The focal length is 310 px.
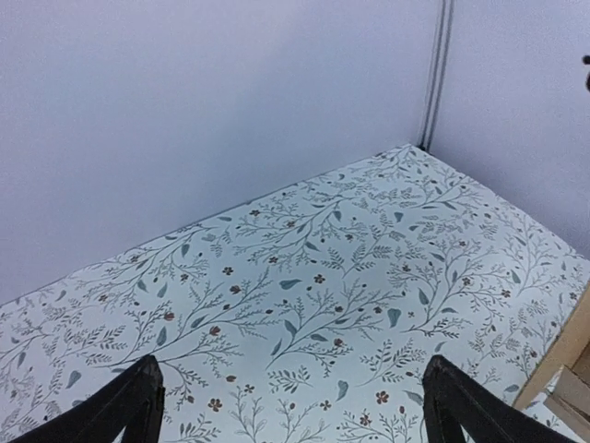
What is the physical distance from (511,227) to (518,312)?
0.732 ft

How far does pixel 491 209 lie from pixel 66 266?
852 mm

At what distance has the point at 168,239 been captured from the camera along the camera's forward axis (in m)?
0.534

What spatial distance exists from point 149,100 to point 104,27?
0.129m

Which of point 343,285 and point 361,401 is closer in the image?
point 361,401

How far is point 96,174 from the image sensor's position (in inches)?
16.28

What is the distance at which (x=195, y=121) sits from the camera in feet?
1.528

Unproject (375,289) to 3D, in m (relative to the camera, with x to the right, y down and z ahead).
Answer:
(0.124, 0.109, 0.450)

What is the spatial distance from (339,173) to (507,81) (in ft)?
1.517

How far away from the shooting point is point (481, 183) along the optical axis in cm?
72.8

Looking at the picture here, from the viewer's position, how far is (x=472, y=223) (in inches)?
21.92

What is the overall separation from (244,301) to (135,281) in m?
0.188

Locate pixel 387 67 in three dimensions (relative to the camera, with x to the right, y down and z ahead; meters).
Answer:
(0.210, -0.328, 0.621)

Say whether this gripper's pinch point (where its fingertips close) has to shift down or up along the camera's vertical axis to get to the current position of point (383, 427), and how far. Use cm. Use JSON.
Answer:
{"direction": "down", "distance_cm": 18.8}

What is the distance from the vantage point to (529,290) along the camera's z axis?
0.423 m

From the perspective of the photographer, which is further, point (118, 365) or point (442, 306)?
point (442, 306)

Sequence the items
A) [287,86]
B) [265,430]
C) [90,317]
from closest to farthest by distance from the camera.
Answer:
[265,430]
[90,317]
[287,86]

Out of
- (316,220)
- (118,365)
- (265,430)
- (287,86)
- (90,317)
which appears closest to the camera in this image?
(265,430)

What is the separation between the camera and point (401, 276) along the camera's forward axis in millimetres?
466

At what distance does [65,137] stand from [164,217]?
225mm

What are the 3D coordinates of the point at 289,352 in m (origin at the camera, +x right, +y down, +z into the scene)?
(-0.003, 0.173, 0.376)

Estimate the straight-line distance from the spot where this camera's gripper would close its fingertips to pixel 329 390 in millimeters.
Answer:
289

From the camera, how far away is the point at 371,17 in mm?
524

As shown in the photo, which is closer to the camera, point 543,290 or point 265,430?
point 265,430

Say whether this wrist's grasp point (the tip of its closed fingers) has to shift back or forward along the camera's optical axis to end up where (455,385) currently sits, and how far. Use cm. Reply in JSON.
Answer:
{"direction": "back", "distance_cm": 2.0}

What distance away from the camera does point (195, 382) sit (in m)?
0.339

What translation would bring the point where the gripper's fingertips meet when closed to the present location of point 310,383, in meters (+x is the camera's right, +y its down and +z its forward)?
(0.021, 0.148, 0.249)
